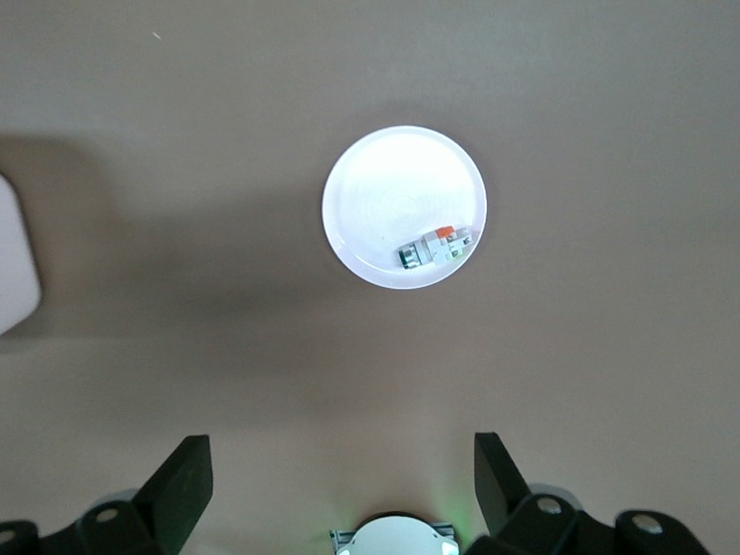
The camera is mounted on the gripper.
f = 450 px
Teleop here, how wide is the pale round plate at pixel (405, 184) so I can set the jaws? Around 18.3cm.
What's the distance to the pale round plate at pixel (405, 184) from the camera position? Around 50.2cm.
